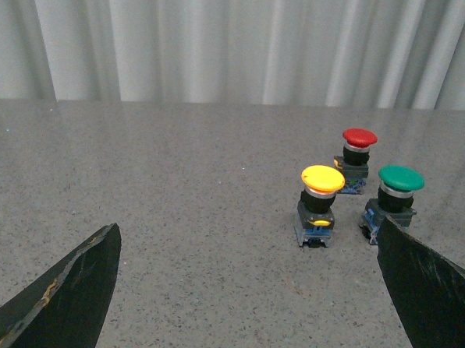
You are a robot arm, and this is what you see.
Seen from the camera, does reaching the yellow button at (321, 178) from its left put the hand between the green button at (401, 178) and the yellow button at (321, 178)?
No.

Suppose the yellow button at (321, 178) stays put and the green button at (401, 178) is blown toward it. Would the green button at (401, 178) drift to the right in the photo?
No.

